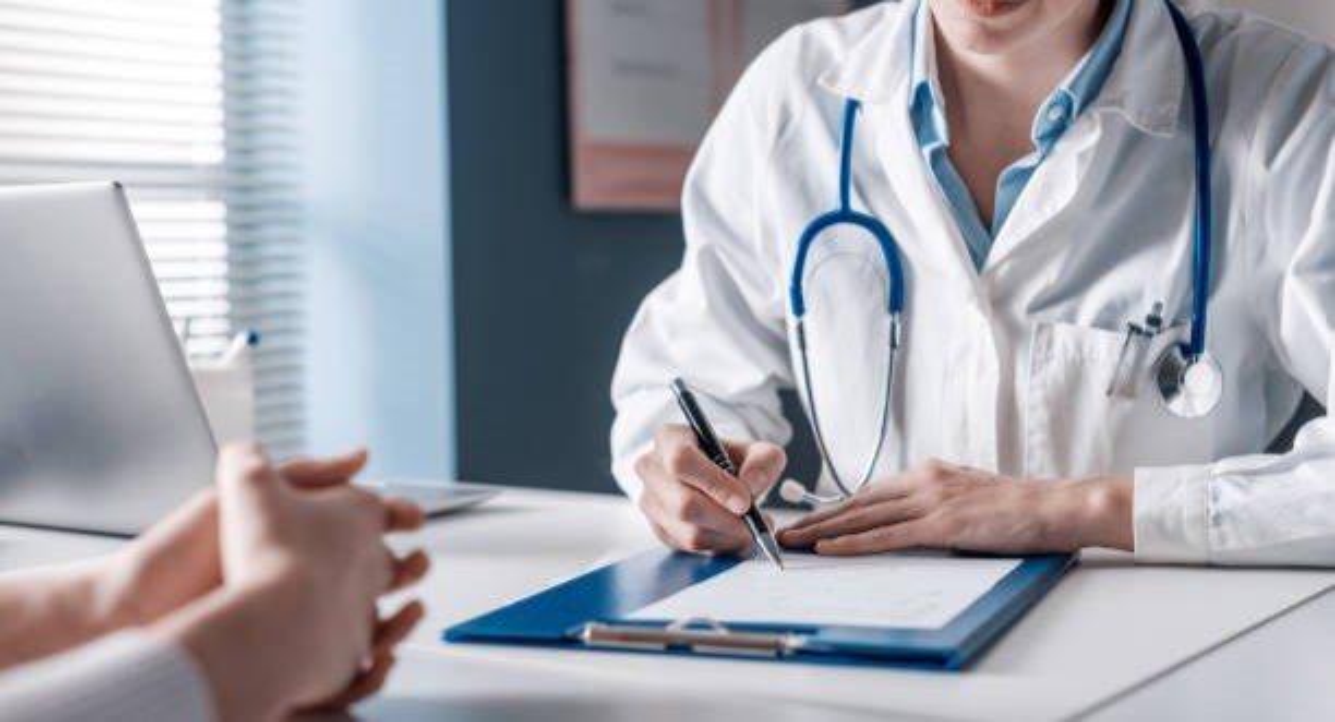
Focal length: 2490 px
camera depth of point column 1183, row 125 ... 1.60 meters
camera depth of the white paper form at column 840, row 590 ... 1.24 meters
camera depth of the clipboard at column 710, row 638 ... 1.14 meters
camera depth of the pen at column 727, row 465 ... 1.40 meters
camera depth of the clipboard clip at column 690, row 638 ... 1.15 meters
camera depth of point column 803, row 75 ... 1.75 meters
